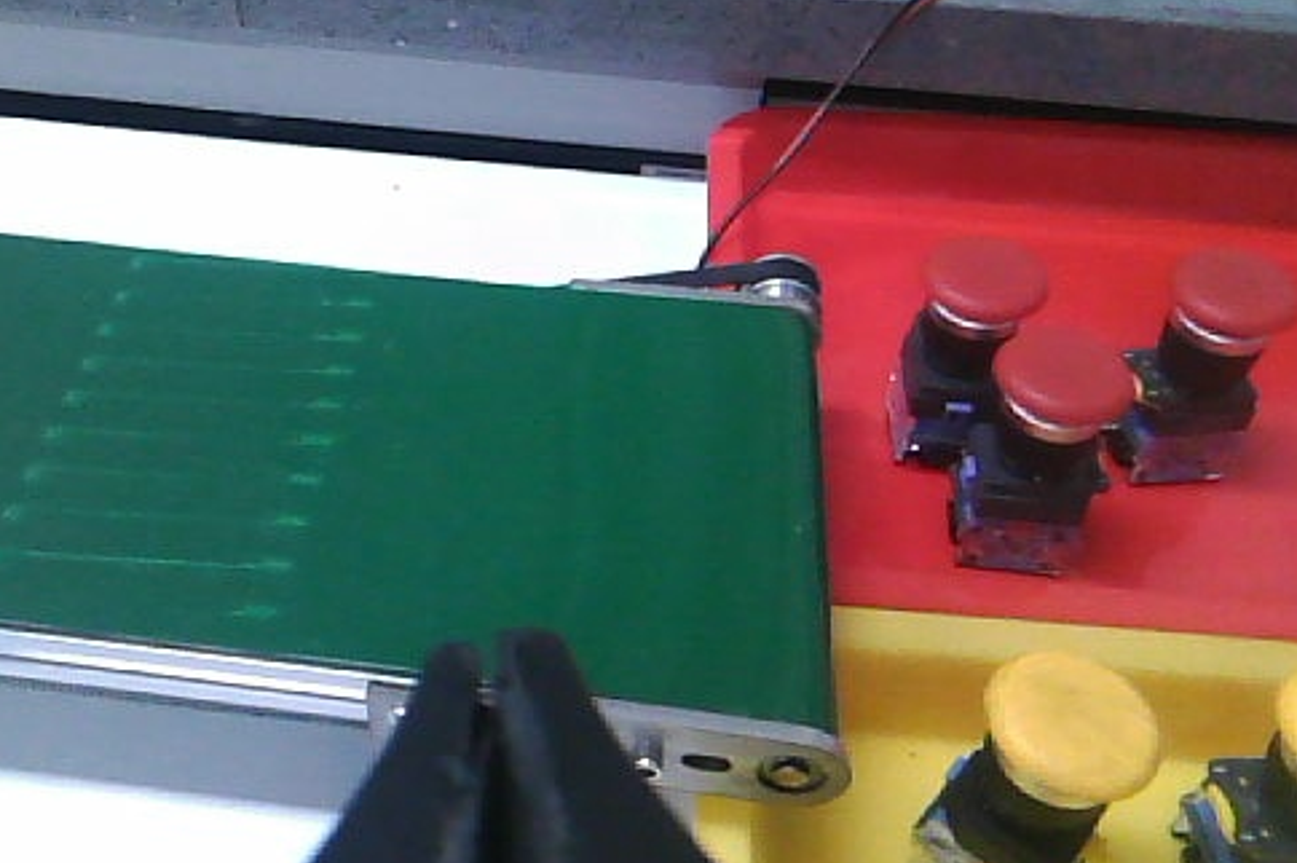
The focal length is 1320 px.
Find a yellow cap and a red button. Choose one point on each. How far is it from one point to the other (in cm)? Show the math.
Yellow cap: at (1070, 727), depth ≈ 29.5 cm
Red button: at (987, 280), depth ≈ 41.1 cm
Offset in the image plane ≈ 11.1 cm
Depth offset = 41.1 - 29.5 = 11.6 cm
Total distance = sqrt(offset in the image plane^2 + depth offset^2) = sqrt(11.1^2 + 11.6^2) = 16.1 cm
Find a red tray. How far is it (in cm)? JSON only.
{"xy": [1244, 553], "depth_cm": 42.8}
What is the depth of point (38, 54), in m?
0.59
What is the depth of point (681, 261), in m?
0.54
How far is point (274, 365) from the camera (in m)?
0.39
